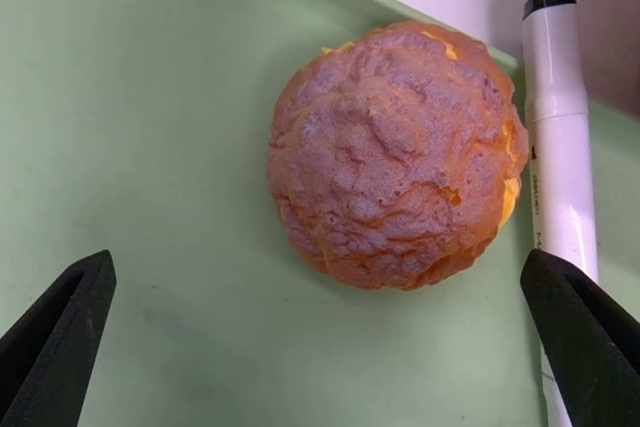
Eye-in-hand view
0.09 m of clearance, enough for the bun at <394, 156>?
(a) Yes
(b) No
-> a
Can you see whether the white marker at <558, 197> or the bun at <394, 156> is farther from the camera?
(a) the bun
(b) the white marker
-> b
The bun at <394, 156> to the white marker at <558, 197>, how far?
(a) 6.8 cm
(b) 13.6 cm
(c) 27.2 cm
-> a
